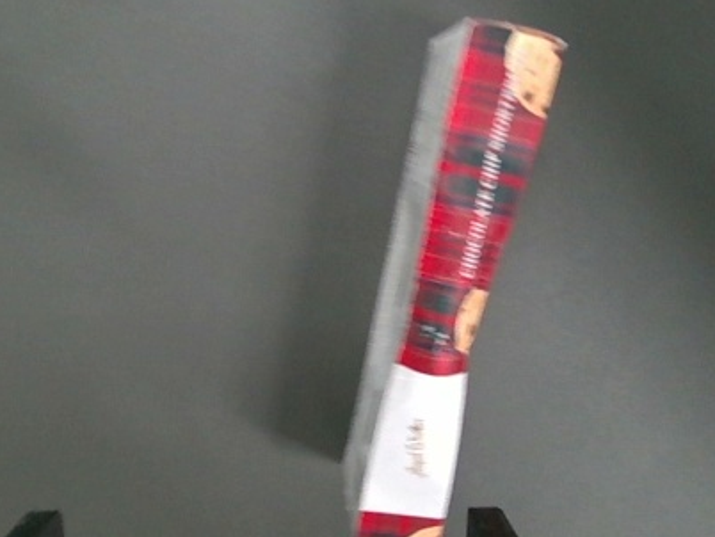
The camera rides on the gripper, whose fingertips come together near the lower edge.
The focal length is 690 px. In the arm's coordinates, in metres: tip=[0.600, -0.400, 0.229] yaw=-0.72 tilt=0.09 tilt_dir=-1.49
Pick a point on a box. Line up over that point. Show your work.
Box: pixel (457, 281)
Spot straight below the gripper: (261, 299)
Gap right in the picture ≈ 0.081 m
Gap up in the picture ≈ 0.027 m
Picture right, in the arm's axes = (cos(yaw), sin(yaw)) = (cos(-0.72), sin(-0.72)) = (0.752, -0.659)
Picture up, in the arm's axes = (-sin(yaw), cos(yaw)) = (0.659, 0.752)
Move = gap right × picture right + gap up × picture up = 0.081 × (0.752, -0.659) + 0.027 × (0.659, 0.752) = (0.079, -0.033) m
Target = tip + move = (0.600, -0.400) + (0.079, -0.033) = (0.679, -0.433) m
Distance to move = √(0.079² + (-0.033)²) = 0.086 m
Lined up before the move (within 0.02 m)? 0.086 ≥ 0.02, so no
